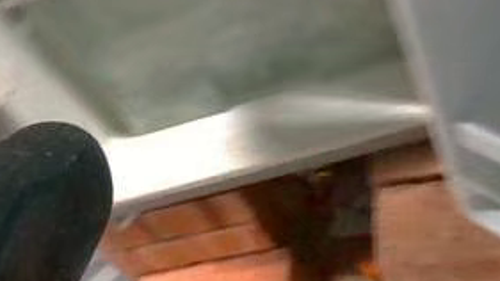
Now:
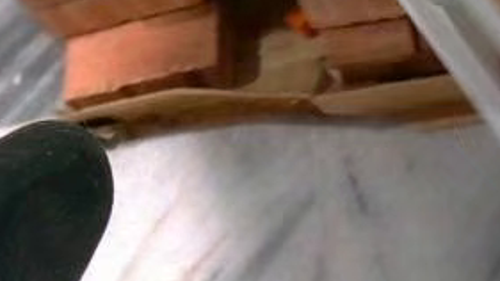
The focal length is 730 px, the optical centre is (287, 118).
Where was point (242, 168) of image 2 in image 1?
out of view
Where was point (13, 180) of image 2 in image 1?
on the gripper
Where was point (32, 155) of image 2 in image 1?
on the gripper
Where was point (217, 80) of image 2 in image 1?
out of view
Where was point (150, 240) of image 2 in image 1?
out of view
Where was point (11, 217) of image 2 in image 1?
on the gripper
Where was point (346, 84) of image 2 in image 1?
out of view
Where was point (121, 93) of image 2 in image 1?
out of view
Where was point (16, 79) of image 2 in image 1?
out of view
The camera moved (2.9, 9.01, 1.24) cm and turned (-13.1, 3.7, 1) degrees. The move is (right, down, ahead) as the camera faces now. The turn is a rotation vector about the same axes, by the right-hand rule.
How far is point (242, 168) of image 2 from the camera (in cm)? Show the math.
In image 1: out of view, so can't triangulate
Depth by eye ≈ 83.4 cm
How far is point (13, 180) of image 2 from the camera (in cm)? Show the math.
In image 1: it moves with the camera, so can't triangulate
Depth by eye ≈ 7.6 cm
